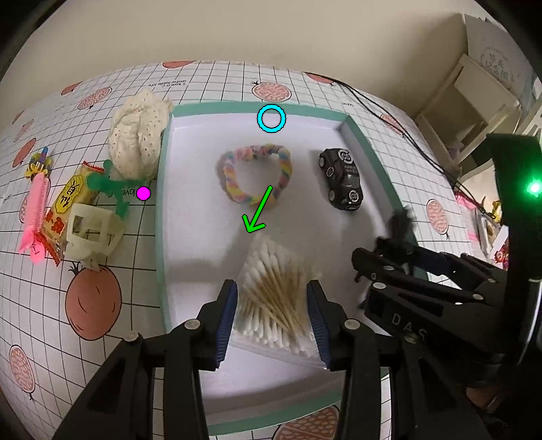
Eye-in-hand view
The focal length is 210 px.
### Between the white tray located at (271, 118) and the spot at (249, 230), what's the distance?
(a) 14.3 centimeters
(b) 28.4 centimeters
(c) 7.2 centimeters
(a) 14.3 centimeters

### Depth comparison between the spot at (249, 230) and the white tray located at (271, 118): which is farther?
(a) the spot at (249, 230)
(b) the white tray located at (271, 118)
(b) the white tray located at (271, 118)

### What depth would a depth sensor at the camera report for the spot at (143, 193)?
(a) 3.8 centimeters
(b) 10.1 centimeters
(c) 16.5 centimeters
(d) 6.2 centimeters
(c) 16.5 centimeters

